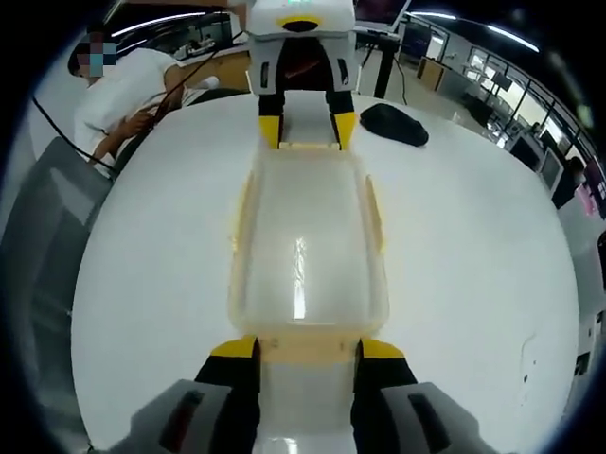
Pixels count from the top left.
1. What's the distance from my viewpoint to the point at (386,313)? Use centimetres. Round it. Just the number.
13
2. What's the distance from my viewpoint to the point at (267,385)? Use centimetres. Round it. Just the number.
11
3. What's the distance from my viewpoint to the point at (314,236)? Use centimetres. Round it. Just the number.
15
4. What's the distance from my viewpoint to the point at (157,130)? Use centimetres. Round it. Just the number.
26
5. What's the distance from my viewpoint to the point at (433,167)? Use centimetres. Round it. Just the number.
21
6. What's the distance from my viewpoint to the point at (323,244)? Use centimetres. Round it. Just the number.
15
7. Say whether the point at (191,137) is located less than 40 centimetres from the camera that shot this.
Yes
